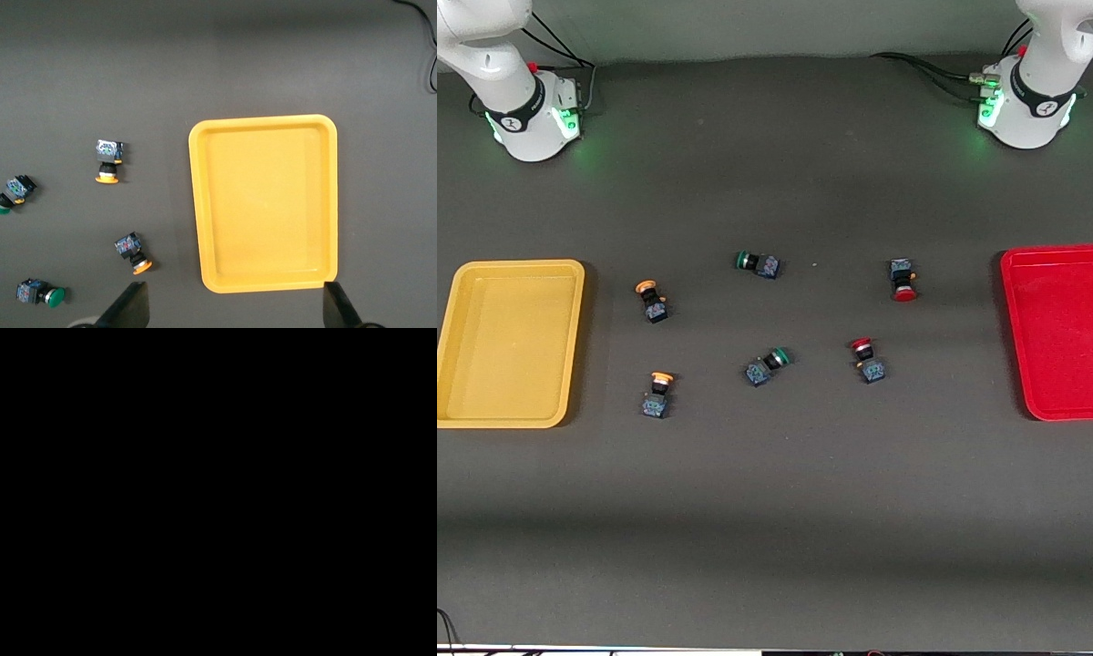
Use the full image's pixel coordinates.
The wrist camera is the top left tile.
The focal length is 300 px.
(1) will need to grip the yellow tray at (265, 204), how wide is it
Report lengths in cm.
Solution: 26.3 cm
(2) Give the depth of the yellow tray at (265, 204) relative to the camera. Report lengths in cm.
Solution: 58.4 cm
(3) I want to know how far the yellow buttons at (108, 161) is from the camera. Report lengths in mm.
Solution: 547 mm
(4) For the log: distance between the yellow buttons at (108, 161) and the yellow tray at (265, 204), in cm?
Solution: 30.1 cm
